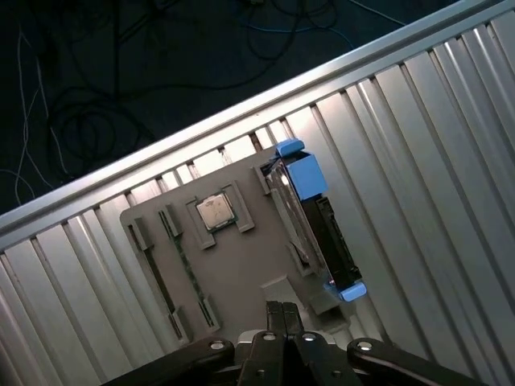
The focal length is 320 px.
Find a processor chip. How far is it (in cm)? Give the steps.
Location: (215, 211)
Opposite edges: (209, 197), (223, 225)
Apparent span = sqrt((223 - 209)**2 + (225 - 197)**2) = 31 px
Actual span ~ 3.5 cm
Distance = focal length * actual span / apparent span = 320 * 3.5 / 31 = 36.1 cm
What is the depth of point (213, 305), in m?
0.356
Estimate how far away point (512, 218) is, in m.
0.385
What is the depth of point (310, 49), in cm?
120.8
